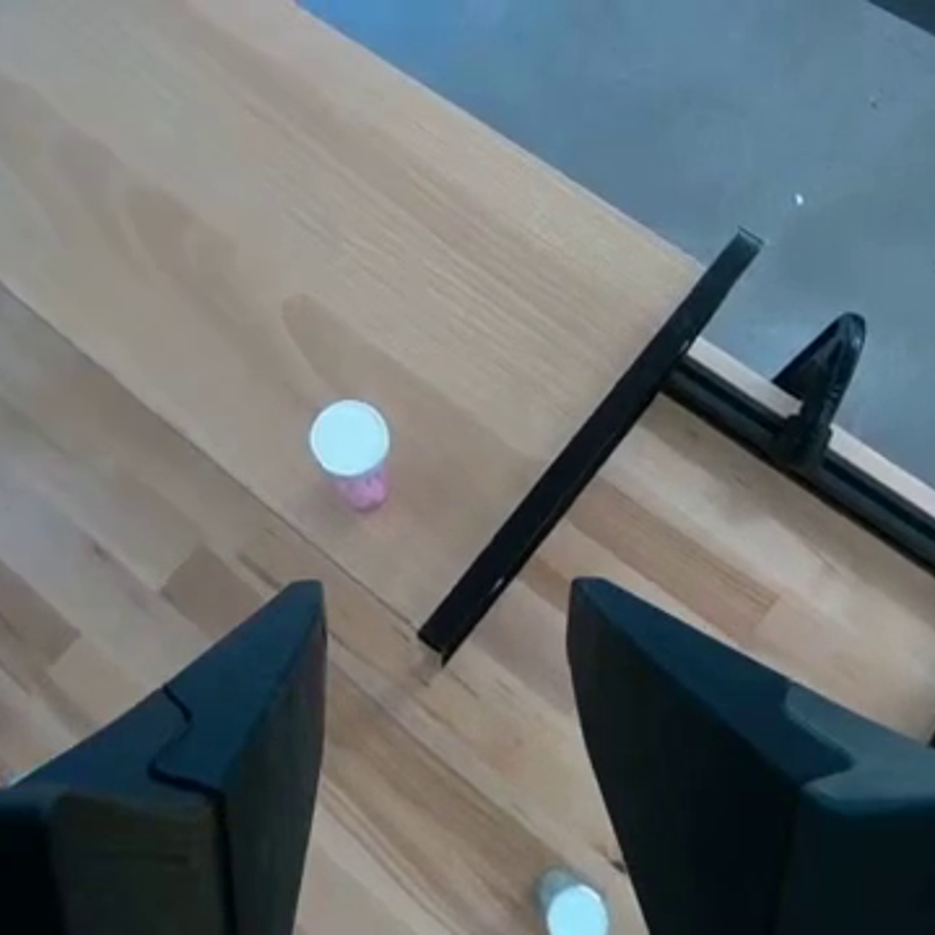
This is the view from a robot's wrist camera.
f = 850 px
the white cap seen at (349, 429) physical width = 26 millimetres
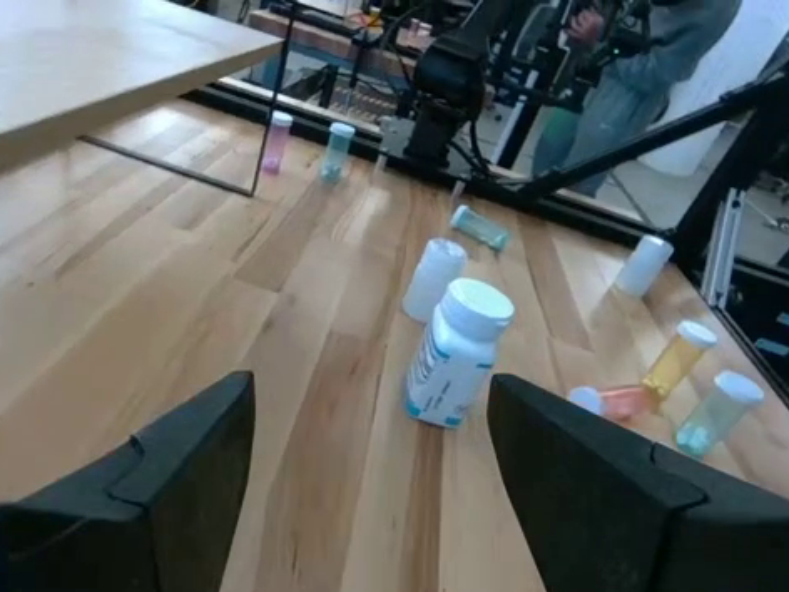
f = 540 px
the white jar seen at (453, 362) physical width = 42 millimetres
